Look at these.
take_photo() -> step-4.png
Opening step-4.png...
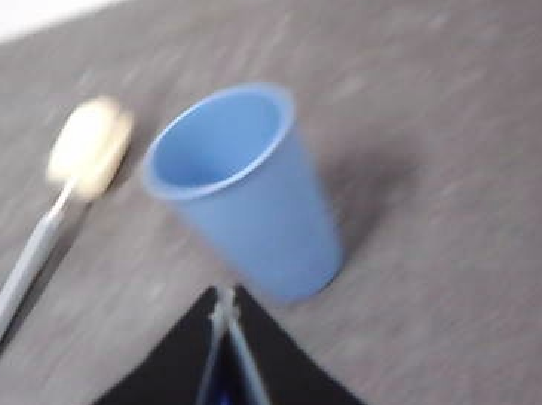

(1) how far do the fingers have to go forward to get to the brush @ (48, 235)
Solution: about 37.3 centimeters
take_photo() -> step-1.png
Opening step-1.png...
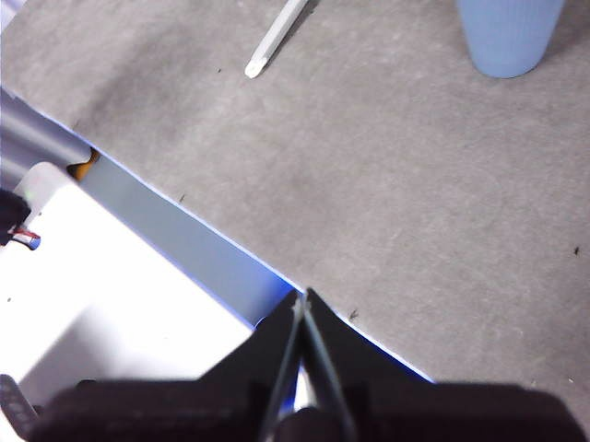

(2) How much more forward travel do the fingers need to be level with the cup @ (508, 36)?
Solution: about 20.4 centimeters
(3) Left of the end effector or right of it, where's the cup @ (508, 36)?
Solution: right
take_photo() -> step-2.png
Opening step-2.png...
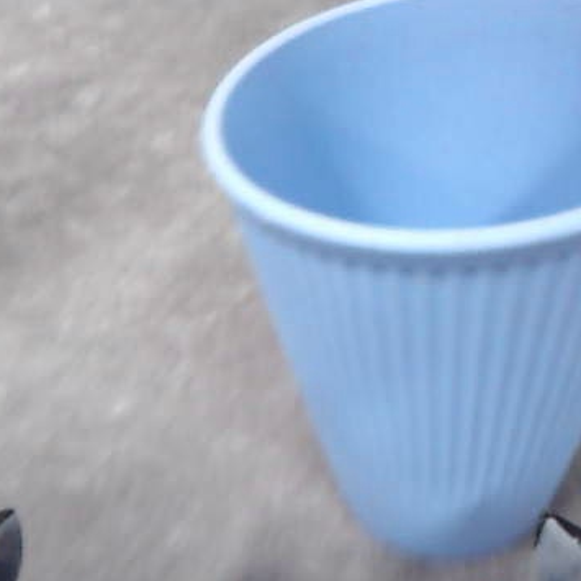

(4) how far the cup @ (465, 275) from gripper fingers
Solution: about 5.8 centimeters
